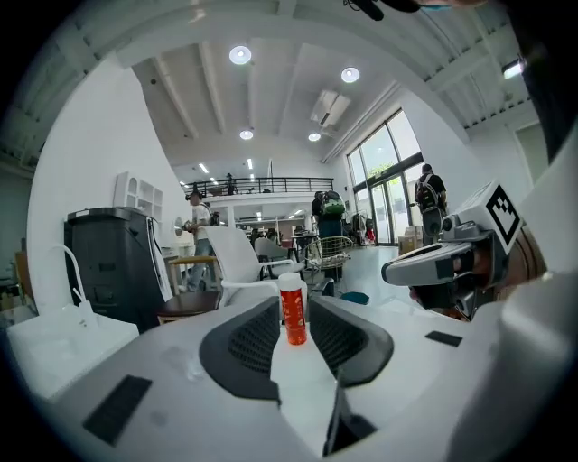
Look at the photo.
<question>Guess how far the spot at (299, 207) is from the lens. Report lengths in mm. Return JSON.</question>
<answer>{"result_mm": 6215}</answer>
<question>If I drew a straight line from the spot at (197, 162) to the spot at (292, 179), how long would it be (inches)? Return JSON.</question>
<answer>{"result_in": 170.4}</answer>
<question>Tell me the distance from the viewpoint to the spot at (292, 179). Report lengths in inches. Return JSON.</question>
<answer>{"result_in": 236.3}</answer>
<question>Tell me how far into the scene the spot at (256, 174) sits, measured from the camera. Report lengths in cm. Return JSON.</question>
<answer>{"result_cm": 586.6}</answer>
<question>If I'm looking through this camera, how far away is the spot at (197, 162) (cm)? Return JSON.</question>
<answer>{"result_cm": 490.5}</answer>
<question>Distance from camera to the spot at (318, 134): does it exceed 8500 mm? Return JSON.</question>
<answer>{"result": false}</answer>
